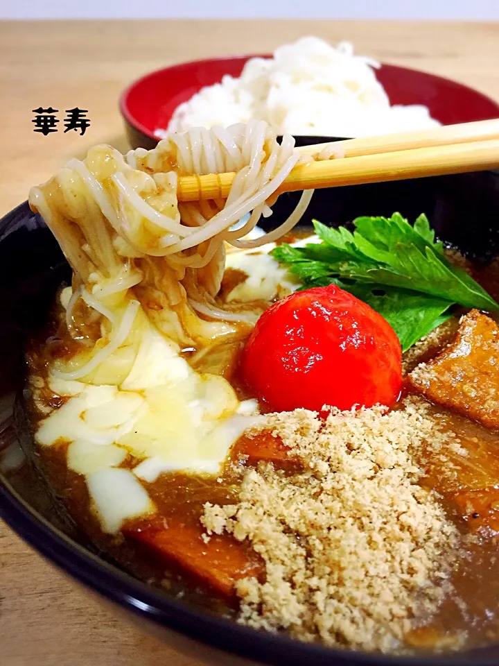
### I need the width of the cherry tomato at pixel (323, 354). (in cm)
3.5 cm.

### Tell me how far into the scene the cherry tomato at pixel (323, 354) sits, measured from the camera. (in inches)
7.9 in.

